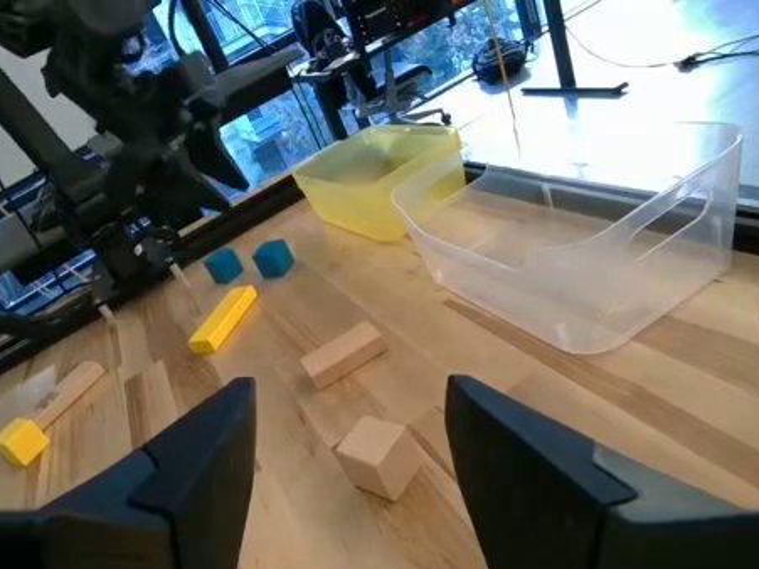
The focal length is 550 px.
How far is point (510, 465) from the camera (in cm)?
7.9
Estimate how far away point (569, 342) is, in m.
0.323
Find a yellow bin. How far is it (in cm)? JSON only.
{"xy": [403, 145], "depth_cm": 68.8}
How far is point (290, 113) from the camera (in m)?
2.854
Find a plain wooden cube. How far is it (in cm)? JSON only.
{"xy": [381, 455], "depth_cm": 28.6}
